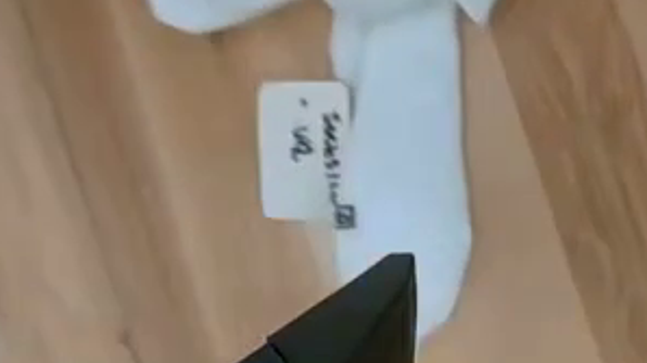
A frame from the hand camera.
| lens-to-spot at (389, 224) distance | 0.242 meters. |
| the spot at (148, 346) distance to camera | 0.277 meters. |
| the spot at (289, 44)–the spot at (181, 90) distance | 0.043 meters. |
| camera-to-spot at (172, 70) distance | 0.272 meters. |
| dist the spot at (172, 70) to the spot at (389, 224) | 0.098 meters. |
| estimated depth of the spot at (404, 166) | 0.241 meters. |
